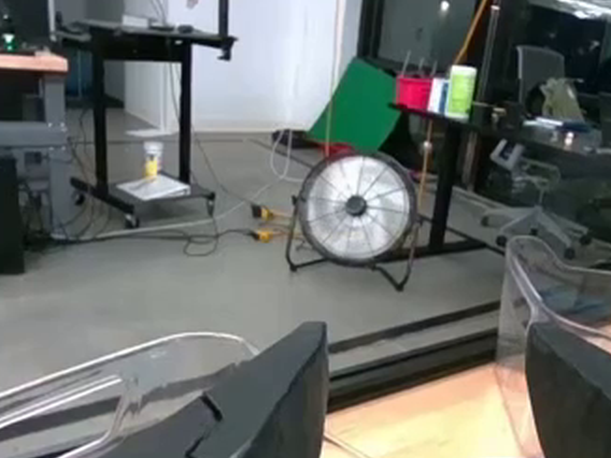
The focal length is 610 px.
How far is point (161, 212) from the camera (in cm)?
306.6
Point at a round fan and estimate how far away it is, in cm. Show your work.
Position in the image: (355, 214)
Edges: (299, 209), (415, 209)
Size in the image = 415 - 299 = 116 px
Real size ≈ 47.0 cm
Distance = focal length × real size / size in the image = 610 × 47.0 / 116 = 247.2 cm
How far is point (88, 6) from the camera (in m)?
3.12
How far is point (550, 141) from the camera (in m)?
2.29
